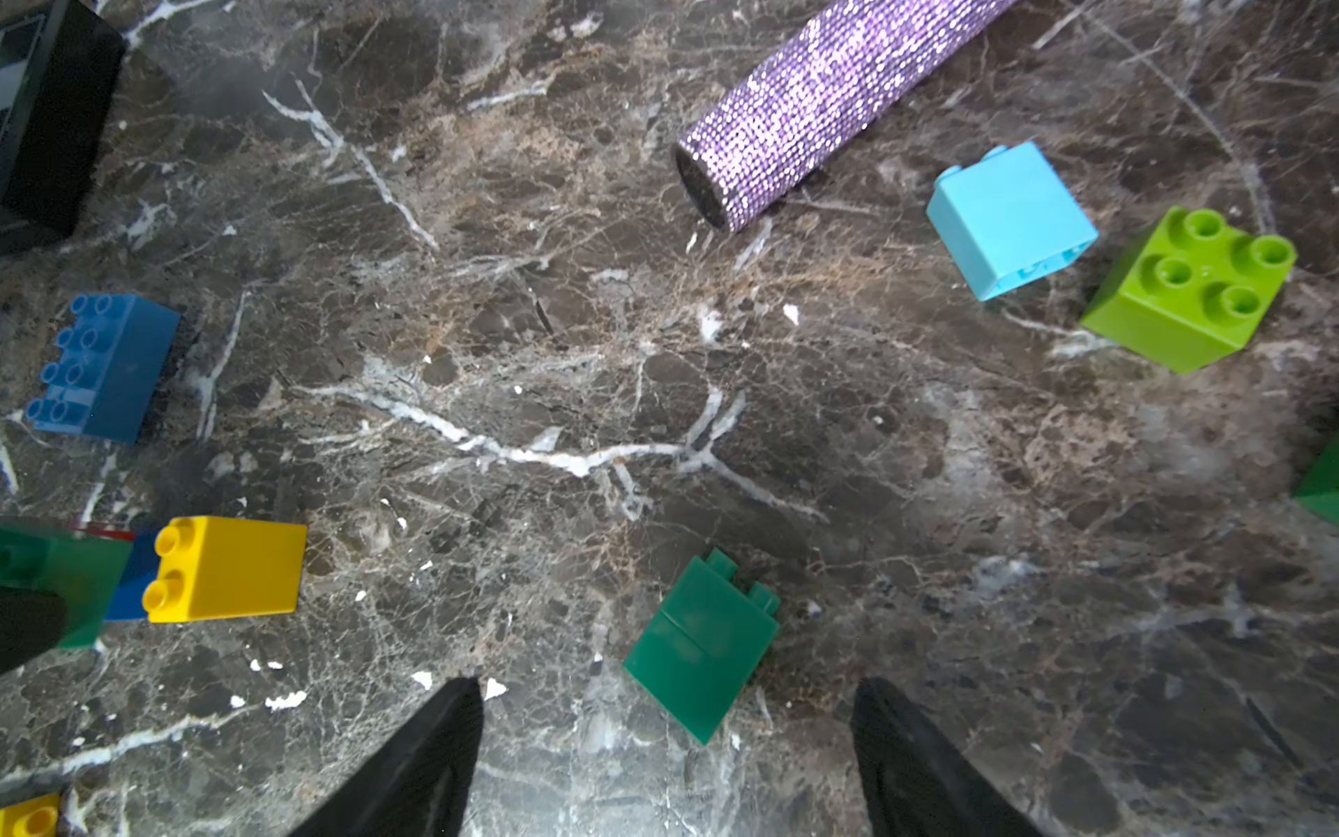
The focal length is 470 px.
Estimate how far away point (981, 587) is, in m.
0.143
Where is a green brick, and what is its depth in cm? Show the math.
Location: (699, 649)
Endpoints: (658, 612), (751, 673)
Apparent size = sqrt((751 - 658)^2 + (673 - 612)^2) = 111 px
Actual size ≈ 3.1 cm
Depth = focal length * actual size / apparent size = 470 * 3.1 / 111 = 13.1 cm
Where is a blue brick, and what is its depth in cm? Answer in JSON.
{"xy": [1011, 222], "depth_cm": 15.2}
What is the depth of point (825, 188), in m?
0.185
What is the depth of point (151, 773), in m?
0.182
